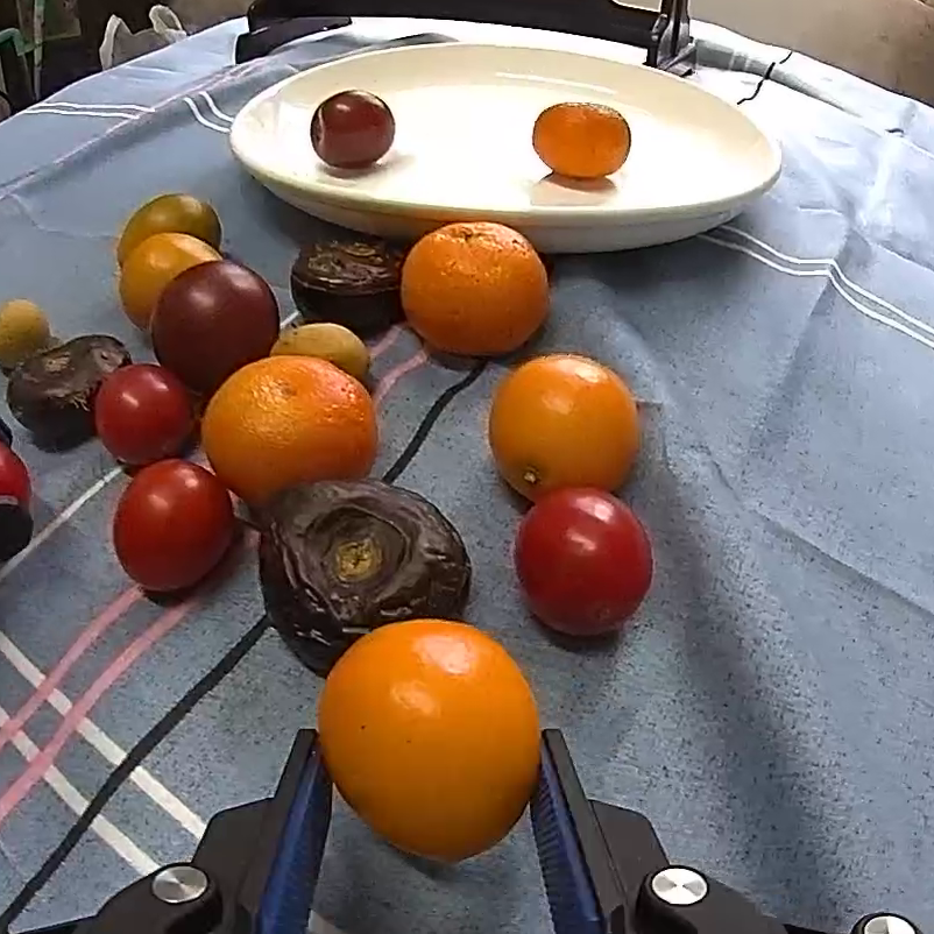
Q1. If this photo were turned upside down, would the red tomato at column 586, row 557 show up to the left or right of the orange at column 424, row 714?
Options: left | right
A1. left

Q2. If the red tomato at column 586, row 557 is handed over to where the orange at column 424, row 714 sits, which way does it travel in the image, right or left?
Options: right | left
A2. left

